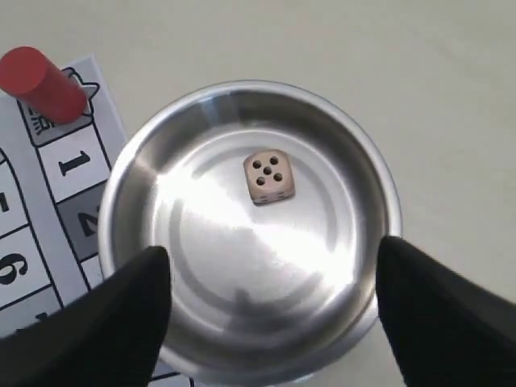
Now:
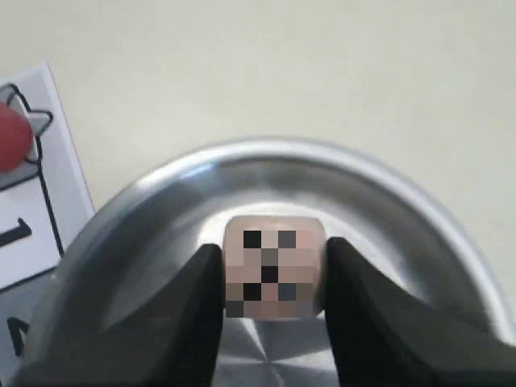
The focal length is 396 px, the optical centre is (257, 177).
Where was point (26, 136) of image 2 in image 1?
[81, 99]
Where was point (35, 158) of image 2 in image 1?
[89, 112]
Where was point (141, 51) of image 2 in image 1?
[154, 39]
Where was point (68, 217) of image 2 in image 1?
[114, 148]
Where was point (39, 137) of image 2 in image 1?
[90, 99]
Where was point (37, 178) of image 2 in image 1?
[91, 125]
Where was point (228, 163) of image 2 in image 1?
[213, 98]
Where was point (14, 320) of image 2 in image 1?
[83, 214]
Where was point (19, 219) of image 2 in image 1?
[81, 151]
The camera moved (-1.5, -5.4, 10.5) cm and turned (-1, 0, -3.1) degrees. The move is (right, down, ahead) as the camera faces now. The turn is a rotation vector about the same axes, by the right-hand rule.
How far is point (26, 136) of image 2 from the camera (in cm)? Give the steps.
Match in image 1: (81, 99)
Lens distortion: small
Without the rotation = (81, 99) rotated by (1, 0, 3.1) degrees = (85, 82)
Parallax in x = 85 - 26 = 59 px
Pixels from centre = 85 - 257 = -172 px
Depth = (focal length · move right - pixels from centre · move ahead) / parallax = (396 · (-1.5) - (-172) · 10.5) / 59 = (-594 - (-1806)) / 59 = 1212 / 59 = 20.5 cm
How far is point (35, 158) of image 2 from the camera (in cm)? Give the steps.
Match in image 1: (89, 112)
Lens distortion: small
Without the rotation = (89, 112) rotated by (1, 0, 3.1) degrees = (92, 96)
Parallax in y = 96 - 158 = -62 px
Pixels from centre = 96 - 177 = -81 px
Depth = (focal length · move down - pixels from centre · move ahead) / parallax = (396 · (-5.4) - (-81) · 10.5) / (-62) = (-2138.4 - (-850.5)) / (-62) = -1287.9 / (-62) = 20.8 cm
